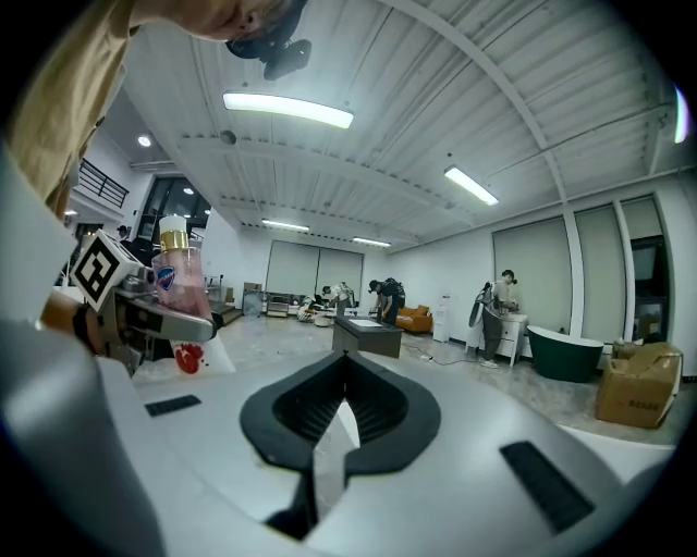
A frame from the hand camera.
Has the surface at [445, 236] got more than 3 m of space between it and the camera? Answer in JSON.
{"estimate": true}
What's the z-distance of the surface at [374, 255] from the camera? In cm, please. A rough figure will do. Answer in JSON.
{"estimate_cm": 593}
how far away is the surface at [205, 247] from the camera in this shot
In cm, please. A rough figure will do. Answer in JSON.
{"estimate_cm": 433}
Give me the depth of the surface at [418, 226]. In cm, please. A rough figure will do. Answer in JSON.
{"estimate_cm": 389}
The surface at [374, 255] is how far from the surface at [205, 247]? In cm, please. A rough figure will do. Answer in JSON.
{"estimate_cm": 584}
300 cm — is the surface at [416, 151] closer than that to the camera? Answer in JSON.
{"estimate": true}
